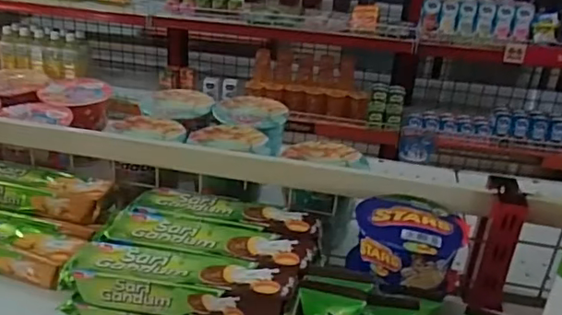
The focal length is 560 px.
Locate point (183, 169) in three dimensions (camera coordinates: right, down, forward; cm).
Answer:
(-11.7, 1.4, 66.8)

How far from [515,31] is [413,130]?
0.40 meters

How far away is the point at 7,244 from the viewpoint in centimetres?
60.6

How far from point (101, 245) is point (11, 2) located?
184.7 centimetres

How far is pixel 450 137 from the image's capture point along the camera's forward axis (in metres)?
1.77

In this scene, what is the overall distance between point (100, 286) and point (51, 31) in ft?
5.48

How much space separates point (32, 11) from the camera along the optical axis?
82.06 inches

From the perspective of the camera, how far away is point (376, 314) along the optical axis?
17.14 inches

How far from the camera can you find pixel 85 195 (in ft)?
2.10

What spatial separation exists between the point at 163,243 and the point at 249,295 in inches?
4.81

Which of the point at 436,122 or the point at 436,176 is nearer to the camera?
the point at 436,176

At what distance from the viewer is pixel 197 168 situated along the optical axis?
66.5cm

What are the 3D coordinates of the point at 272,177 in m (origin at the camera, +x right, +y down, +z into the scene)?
(-0.010, 0.023, 0.658)

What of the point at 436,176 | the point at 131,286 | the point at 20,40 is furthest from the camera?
the point at 20,40

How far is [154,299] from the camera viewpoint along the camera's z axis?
0.51 m

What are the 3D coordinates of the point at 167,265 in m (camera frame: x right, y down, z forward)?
(-0.109, 0.105, 0.538)

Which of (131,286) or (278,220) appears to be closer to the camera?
(131,286)

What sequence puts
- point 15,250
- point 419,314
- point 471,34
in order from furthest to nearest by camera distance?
point 471,34 > point 15,250 > point 419,314

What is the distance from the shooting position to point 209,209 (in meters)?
0.64

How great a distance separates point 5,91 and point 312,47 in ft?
4.48

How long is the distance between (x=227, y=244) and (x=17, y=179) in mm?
281

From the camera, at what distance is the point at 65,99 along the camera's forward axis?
0.81m

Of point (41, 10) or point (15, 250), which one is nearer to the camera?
point (15, 250)
